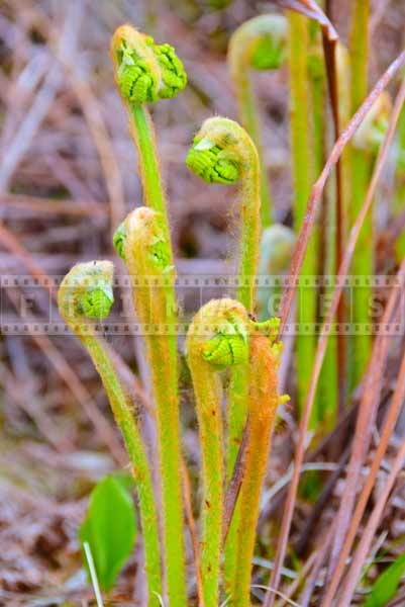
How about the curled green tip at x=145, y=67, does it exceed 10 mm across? Yes.
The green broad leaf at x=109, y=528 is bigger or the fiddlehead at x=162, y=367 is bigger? fiddlehead
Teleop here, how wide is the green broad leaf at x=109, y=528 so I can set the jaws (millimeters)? 27
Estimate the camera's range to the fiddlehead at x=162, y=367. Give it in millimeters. 467
